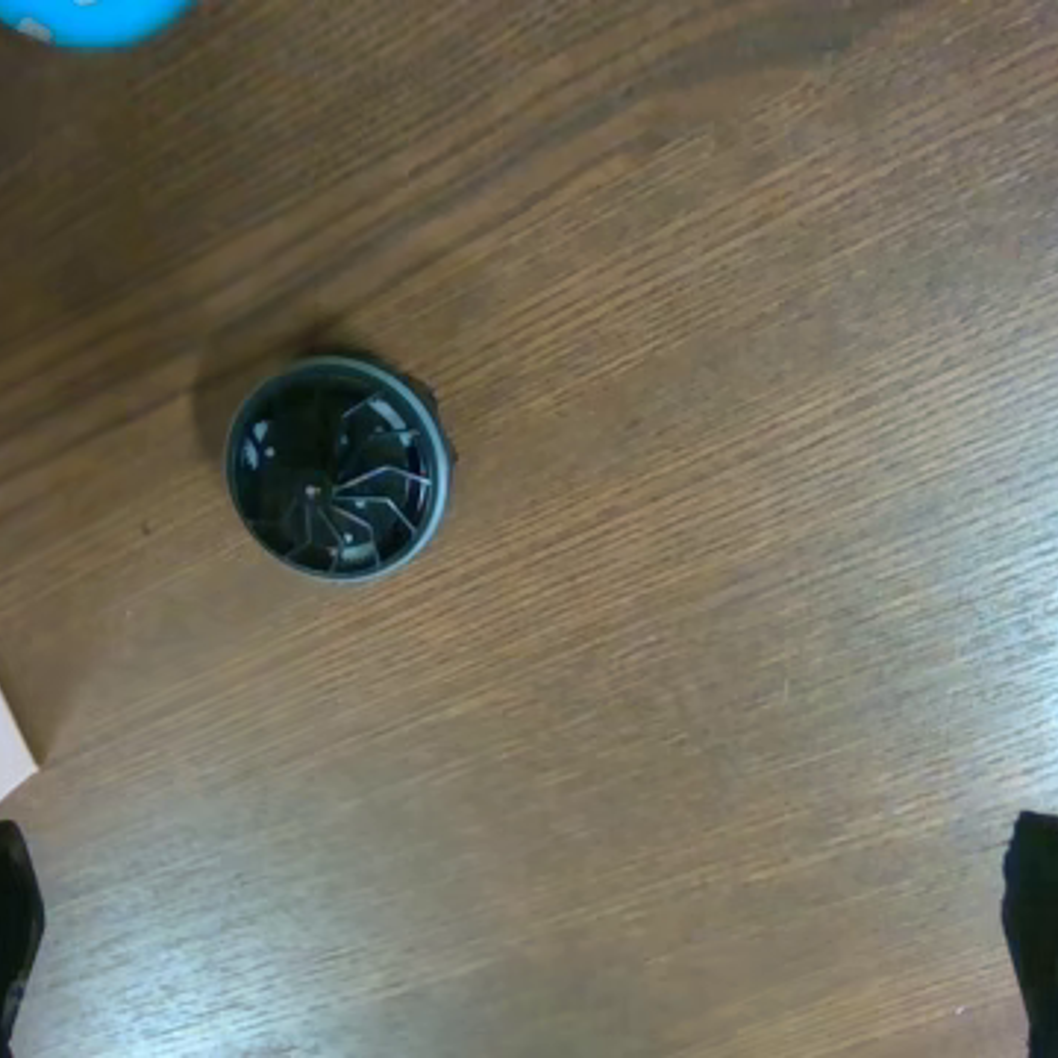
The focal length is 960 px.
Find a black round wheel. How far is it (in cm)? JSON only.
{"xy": [336, 436], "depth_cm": 21.5}
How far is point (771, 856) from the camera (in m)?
0.255
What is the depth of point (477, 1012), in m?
0.281
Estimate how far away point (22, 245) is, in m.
0.239
